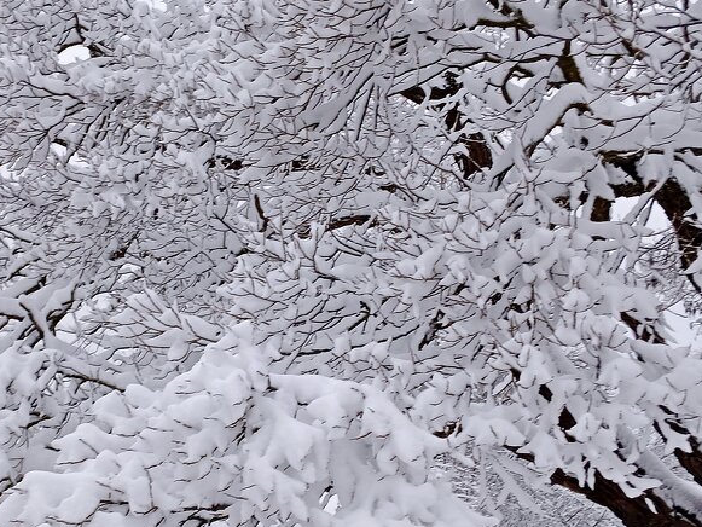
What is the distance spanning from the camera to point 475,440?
3.67 m

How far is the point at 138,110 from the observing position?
6.07 meters

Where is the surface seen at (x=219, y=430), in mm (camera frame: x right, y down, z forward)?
(-465, 590, 2813)

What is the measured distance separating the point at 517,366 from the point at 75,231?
373 cm

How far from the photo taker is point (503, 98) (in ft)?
17.8

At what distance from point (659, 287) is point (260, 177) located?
2681mm

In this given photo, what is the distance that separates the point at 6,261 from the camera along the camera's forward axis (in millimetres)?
8049

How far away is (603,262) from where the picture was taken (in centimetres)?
425

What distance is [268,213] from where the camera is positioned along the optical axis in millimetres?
5377

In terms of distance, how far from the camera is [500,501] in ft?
14.0

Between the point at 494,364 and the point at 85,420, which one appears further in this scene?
the point at 85,420

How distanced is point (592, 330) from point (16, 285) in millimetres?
4985

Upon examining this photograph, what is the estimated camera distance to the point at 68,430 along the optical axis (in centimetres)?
490

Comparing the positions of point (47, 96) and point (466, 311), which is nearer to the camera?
point (466, 311)

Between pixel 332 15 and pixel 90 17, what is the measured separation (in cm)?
325

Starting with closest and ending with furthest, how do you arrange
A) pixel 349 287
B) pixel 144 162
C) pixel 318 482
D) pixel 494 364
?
pixel 318 482, pixel 494 364, pixel 349 287, pixel 144 162

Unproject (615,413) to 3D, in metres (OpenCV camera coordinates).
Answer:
(1.11, 0.64, 3.61)

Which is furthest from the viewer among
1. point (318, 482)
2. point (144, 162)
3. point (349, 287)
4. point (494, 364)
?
point (144, 162)

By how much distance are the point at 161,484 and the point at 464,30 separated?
3232 millimetres

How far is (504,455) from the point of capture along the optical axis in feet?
13.5

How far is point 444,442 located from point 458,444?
0.40m

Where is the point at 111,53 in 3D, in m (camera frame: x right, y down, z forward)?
(-1.97, -1.73, 6.53)

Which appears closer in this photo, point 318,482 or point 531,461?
point 318,482
